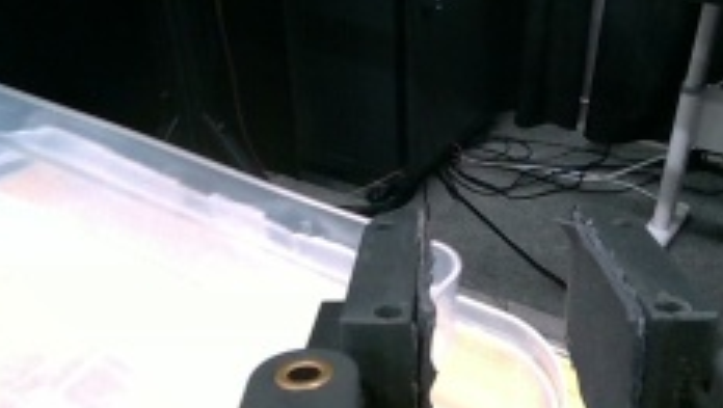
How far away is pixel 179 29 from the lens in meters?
1.42

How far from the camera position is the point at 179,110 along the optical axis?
1532mm

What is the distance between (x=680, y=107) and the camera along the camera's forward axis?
1.44 m

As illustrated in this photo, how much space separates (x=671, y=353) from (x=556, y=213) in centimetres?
169.5

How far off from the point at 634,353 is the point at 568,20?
199.2cm

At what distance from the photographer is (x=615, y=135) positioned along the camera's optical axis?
1965 millimetres

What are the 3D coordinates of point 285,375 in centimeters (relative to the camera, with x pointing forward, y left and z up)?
(7.0, 0.8, -1.8)

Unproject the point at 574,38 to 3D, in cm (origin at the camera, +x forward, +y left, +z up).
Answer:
(191.9, -62.4, 48.2)

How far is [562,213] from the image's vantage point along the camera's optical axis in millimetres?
1698

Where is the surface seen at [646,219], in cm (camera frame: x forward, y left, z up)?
(164.5, -72.6, -3.9)

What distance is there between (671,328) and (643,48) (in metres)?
1.93

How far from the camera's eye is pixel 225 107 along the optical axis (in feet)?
5.15

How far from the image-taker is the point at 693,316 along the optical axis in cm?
7.0

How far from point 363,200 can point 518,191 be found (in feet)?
1.48

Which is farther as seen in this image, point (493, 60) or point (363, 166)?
point (493, 60)

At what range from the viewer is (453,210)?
172.9cm

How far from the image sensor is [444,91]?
170.3 cm

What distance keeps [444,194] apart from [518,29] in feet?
1.92

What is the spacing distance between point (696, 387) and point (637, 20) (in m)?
1.92
